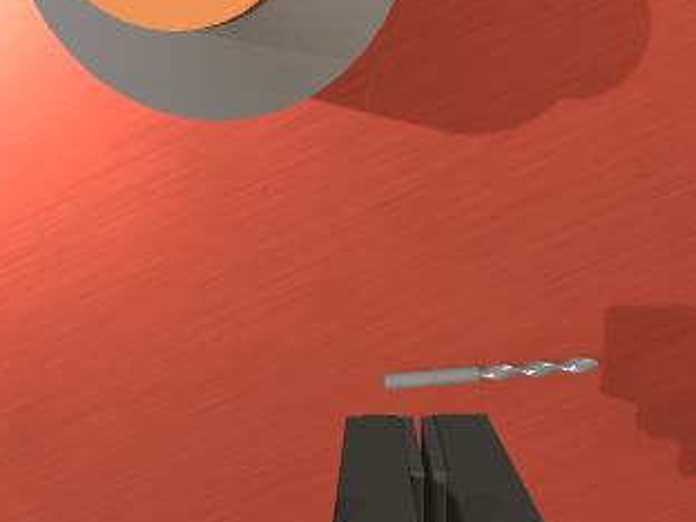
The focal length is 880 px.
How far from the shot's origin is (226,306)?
0.229 metres

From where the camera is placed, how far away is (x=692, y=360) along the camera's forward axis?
9.31 inches

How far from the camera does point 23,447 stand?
23.8 centimetres

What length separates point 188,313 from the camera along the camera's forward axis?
229 millimetres

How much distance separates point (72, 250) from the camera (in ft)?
0.734

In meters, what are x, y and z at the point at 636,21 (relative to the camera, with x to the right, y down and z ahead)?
(0.069, -0.057, 0.213)

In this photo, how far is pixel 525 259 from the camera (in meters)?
0.228

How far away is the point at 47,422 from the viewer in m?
0.236

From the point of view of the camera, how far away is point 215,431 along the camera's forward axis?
0.782 ft

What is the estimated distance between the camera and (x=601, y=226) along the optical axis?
22.6cm
